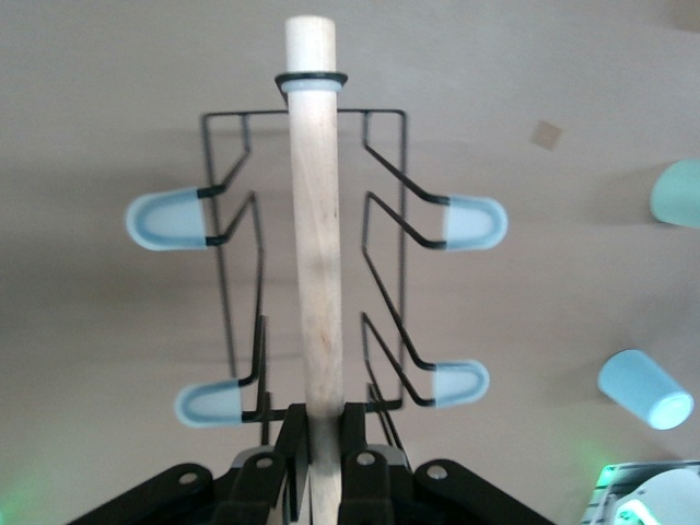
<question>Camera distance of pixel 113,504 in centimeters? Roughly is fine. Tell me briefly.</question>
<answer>Roughly 10 cm from the viewpoint.</answer>
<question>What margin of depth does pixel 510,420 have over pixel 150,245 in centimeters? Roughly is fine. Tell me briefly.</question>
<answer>Something like 44 cm.</answer>
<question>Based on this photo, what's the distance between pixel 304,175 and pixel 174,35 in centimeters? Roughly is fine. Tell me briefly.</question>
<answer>roughly 32 cm</answer>
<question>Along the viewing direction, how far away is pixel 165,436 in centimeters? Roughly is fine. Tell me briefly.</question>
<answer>Roughly 50 cm from the viewpoint.</answer>
